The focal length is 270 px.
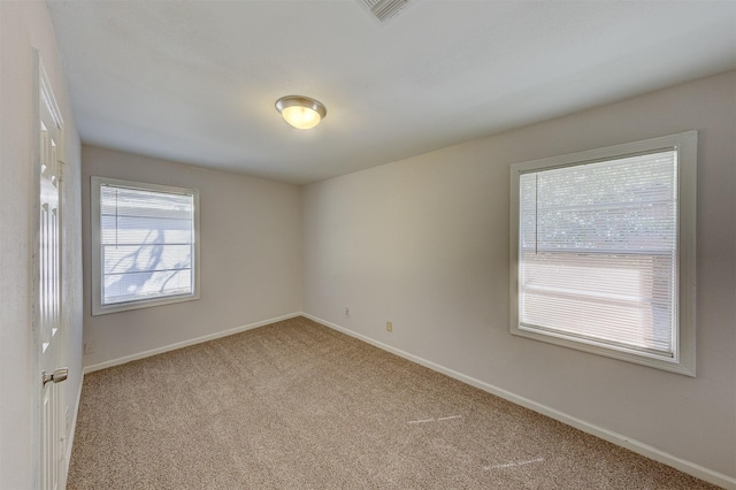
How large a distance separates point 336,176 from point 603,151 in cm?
310

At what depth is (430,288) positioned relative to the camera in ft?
9.87

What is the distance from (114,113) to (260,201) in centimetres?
219

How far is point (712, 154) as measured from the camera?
1.60 m

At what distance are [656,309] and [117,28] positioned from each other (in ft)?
11.3

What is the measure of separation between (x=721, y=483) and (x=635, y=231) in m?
1.54

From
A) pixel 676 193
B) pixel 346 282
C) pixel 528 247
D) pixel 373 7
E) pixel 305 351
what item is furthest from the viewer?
pixel 346 282

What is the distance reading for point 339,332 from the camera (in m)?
4.05

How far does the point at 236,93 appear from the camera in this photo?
181 centimetres

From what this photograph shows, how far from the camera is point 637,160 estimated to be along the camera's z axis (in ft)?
5.98

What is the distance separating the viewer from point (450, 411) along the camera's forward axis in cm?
227

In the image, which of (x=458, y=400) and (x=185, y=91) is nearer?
(x=185, y=91)

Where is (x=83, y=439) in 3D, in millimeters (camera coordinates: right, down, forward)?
(-2011, 1377, 1901)

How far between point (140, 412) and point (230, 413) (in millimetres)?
730

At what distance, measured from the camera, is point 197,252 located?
11.8 feet

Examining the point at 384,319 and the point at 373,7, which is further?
the point at 384,319

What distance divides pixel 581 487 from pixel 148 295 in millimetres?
4363

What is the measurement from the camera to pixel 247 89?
5.74ft

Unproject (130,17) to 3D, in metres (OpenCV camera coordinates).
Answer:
(-1.07, -1.02, 1.21)

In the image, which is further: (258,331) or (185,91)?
(258,331)

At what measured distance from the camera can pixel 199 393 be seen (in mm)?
2477

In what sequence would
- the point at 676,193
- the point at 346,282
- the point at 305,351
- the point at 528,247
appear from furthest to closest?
the point at 346,282 > the point at 305,351 > the point at 528,247 > the point at 676,193

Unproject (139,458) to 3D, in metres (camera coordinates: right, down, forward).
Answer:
(-1.50, 1.40, 1.77)
